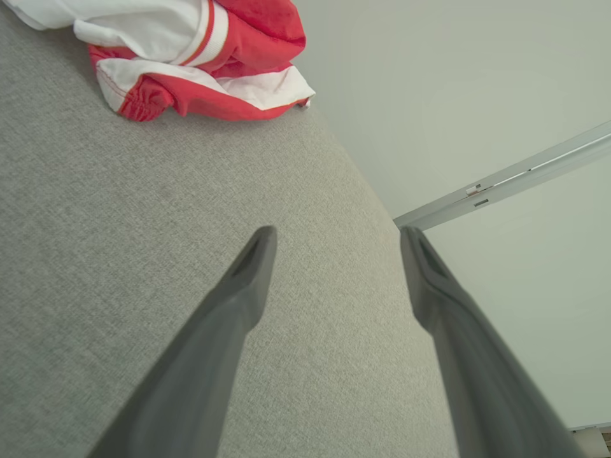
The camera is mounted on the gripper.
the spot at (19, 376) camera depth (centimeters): 12.9
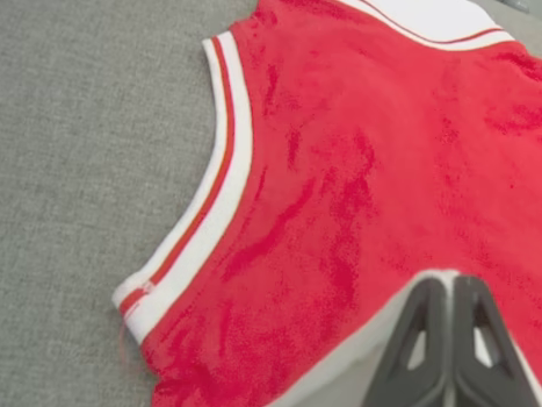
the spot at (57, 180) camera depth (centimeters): 23.9
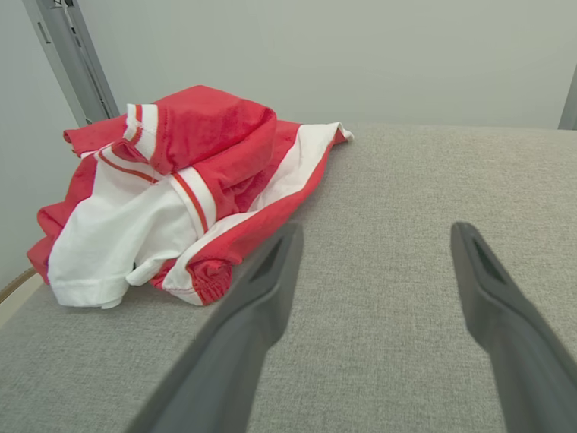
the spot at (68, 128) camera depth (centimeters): 78.4
